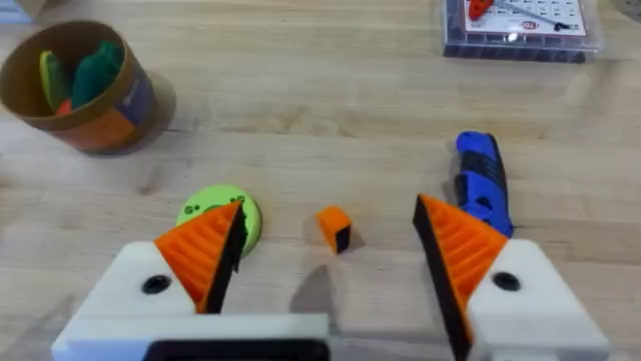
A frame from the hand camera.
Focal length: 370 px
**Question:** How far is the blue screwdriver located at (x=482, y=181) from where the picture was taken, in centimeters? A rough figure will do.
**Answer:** around 38 centimeters

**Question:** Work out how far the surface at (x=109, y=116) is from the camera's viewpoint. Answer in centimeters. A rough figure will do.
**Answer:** around 40 centimeters

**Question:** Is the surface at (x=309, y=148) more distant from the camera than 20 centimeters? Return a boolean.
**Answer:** true

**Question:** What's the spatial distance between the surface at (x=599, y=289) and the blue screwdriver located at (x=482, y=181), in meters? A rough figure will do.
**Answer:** around 0.16 meters

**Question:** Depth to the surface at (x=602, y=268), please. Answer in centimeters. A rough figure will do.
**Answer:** around 38 centimeters

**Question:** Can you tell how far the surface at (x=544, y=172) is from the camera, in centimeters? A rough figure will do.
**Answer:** around 42 centimeters

